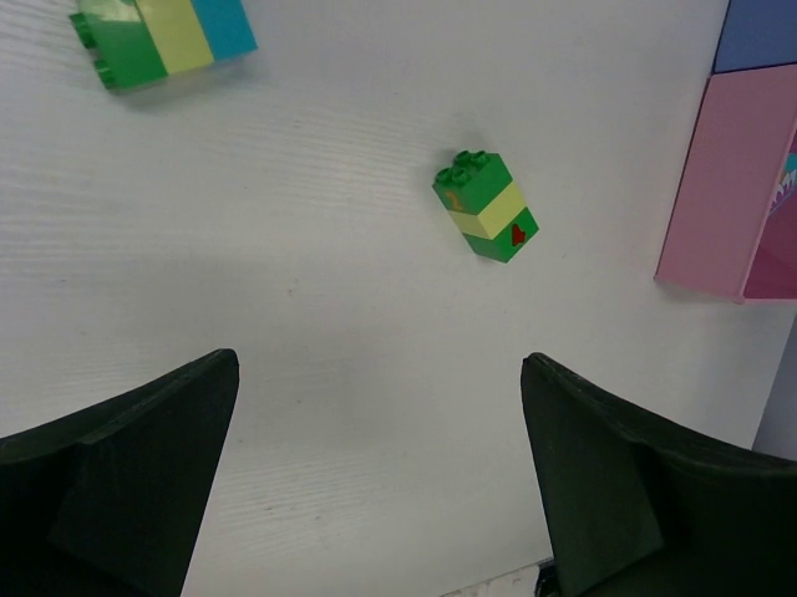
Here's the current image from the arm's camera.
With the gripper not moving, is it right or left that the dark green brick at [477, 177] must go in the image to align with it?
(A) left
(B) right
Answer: A
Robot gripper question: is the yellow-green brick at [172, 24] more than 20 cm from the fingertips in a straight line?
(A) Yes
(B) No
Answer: B
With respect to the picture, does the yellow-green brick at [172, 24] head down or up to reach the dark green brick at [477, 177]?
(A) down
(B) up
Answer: A
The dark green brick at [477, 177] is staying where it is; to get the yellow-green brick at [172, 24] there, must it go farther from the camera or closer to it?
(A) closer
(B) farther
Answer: B
